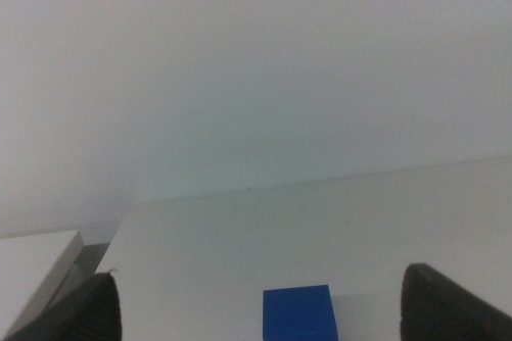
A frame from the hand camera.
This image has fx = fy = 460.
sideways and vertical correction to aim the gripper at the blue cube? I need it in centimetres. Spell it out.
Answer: Right: three centimetres, then down: fourteen centimetres.
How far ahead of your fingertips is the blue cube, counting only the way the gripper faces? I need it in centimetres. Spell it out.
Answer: Sixteen centimetres.
